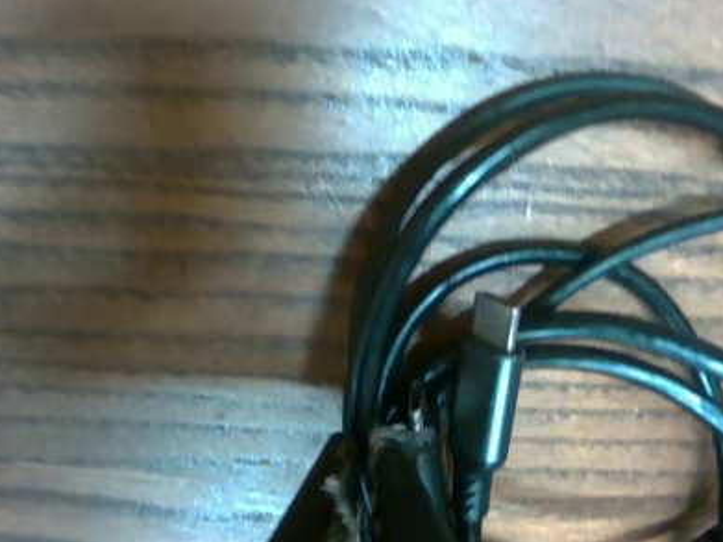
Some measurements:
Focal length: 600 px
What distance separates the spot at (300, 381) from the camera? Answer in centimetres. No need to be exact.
The camera is 11 centimetres from the spot at (300, 381).

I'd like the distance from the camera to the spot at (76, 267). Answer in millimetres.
About 99 millimetres.

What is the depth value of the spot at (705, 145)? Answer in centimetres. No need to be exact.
The depth is 11 centimetres.

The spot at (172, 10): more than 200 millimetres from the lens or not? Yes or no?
No.

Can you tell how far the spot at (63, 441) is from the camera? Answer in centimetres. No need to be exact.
About 11 centimetres.

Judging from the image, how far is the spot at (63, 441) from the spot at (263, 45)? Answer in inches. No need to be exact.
Looks like 3 inches.

